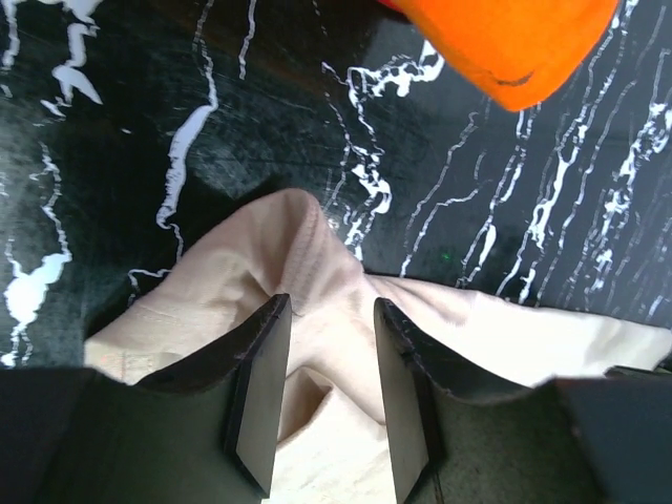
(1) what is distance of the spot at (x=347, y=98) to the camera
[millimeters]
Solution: 178
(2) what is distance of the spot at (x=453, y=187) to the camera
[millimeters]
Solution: 233
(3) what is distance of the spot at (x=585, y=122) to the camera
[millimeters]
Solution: 284
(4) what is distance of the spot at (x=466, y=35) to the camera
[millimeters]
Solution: 107
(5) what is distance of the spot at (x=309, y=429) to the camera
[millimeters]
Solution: 189
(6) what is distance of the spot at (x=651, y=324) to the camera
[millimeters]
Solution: 508
